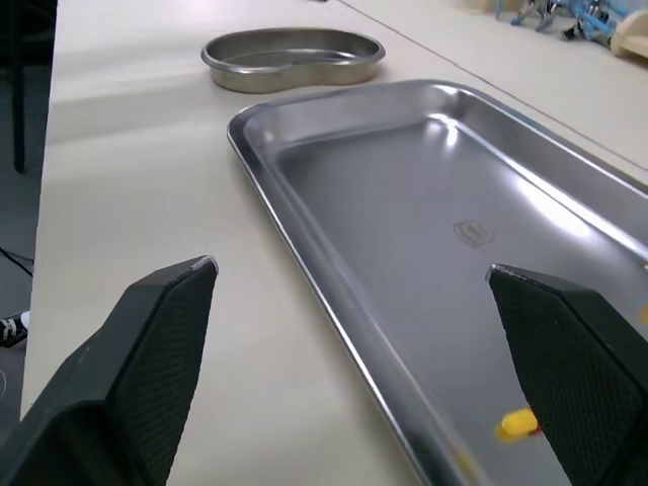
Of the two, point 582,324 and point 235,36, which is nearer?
point 582,324

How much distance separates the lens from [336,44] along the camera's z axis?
0.465 metres

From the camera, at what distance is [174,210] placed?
24.9 cm

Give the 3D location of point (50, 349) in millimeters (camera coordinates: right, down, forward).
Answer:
(-123, 47, 176)

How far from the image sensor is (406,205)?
0.848 feet

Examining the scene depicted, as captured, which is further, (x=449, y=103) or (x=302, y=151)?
(x=449, y=103)

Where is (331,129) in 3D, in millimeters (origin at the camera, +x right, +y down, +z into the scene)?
(7, -94, 324)

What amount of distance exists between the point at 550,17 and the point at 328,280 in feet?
2.079

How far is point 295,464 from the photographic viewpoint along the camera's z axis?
0.143 m

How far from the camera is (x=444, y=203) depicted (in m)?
0.262

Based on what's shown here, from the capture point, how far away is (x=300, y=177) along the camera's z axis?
273mm

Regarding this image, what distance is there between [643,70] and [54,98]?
25.46 inches

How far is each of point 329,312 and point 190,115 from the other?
0.254 m

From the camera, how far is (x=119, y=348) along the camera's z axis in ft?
0.198

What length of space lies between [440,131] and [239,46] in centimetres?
25.5

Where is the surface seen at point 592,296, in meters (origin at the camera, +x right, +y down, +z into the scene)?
(0.051, 0.010, 0.073)

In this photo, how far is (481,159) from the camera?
0.997 feet

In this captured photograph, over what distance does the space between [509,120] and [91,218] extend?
304mm

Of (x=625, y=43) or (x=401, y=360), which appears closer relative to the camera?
(x=401, y=360)

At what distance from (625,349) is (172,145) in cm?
30.7

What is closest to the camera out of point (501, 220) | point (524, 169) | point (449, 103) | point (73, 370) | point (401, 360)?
point (73, 370)

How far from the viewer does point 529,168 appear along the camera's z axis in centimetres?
29.0

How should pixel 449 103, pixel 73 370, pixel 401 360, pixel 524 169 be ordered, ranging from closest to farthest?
pixel 73 370, pixel 401 360, pixel 524 169, pixel 449 103
